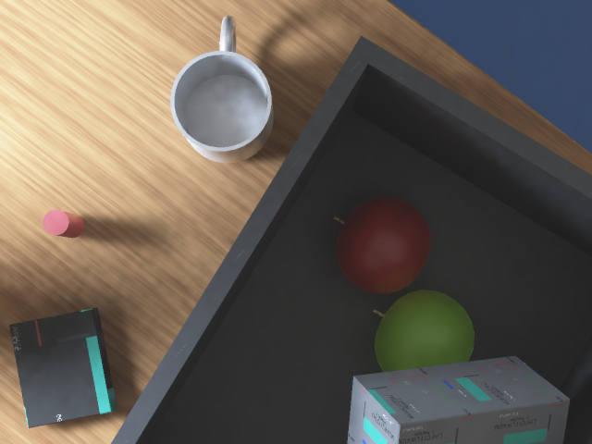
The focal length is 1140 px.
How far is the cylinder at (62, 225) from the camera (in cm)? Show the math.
True size ~ 1.9 cm
Edges: (60, 235), (66, 212)
Size in the image = sqrt((66 - 60)**2 + (235 - 212)**2) = 24 px
Distance from the camera = focal length * true size / size in the image = 1140 * 1.9 / 24 = 90.2 cm
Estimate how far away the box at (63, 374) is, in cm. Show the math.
True size ~ 8.6 cm
Edges: (53, 316), (72, 419)
Size in the image = sqrt((72 - 53)**2 + (419 - 316)**2) = 105 px
Distance from the camera = focal length * true size / size in the image = 1140 * 8.6 / 105 = 93.4 cm
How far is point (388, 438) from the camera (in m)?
0.759
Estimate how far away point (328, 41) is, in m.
0.979
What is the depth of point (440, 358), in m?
0.884
